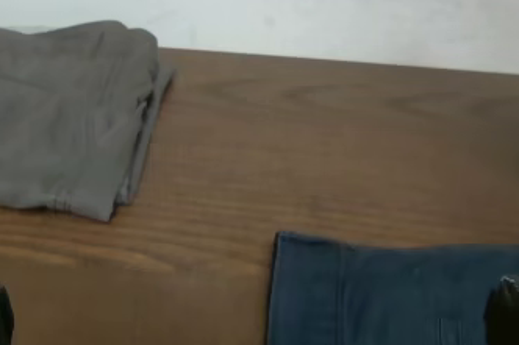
The gripper-frame move from the fingertips to the navy cloth at (377,334) is 73 mm to the right, 160 mm down and 135 mm forward.
